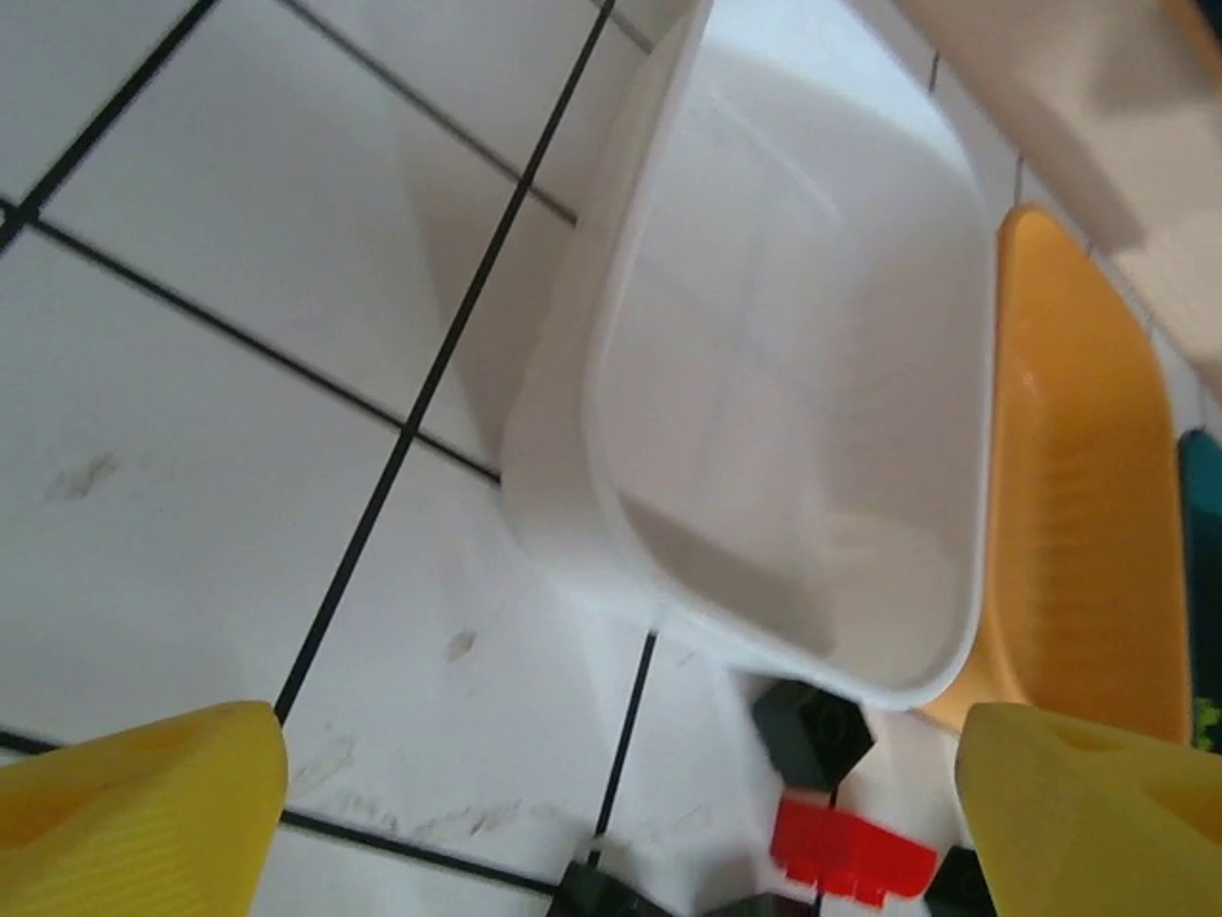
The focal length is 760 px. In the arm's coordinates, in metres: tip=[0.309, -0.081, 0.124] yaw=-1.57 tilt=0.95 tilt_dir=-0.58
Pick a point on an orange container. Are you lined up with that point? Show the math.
Orange container: at (1083, 621)
Going straight down, the gripper lands at: (326, 710)
Offset right in the picture ≈ 0.353 m
Offset up in the picture ≈ 0.034 m
Picture right, in the arm's axes = (cos(yaw), sin(yaw)) = (cos(-1.57), sin(-1.57)) = (0.001, -1.000)
Picture up, in the arm's axes = (-sin(yaw), cos(yaw)) = (1.000, 0.001)
Move = offset right · picture right + offset up · picture up = 0.353 · (0.001, -1.000) + 0.034 · (1.000, 0.001) = (0.034, -0.353) m
New position = tip + move = (0.309, -0.081) + (0.034, -0.353) = (0.343, -0.434) m
Distance to move = √(0.034² + (-0.353)²) = 0.355 m
Lined up (within 0.02 m)? 0.355 ≥ 0.02, so no
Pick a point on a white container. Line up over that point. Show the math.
White container: at (749, 430)
Going straight down, the gripper lands at: (326, 710)
Offset right in the picture ≈ 0.148 m
Offset up in the picture ≈ 0.099 m
Picture right, in the arm's axes = (cos(yaw), sin(yaw)) = (cos(-1.57), sin(-1.57)) = (0.001, -1.000)
Picture up, in the arm's axes = (-sin(yaw), cos(yaw)) = (1.000, 0.001)
Move = offset right · picture right + offset up · picture up = 0.148 · (0.001, -1.000) + 0.099 · (1.000, 0.001) = (0.099, -0.148) m
New position = tip + move = (0.309, -0.081) + (0.099, -0.148) = (0.408, -0.229) m
Distance to move = √(0.099² + (-0.148)²) = 0.178 m
Already lined up (within 0.02 m)? 0.178 ≥ 0.02, so no
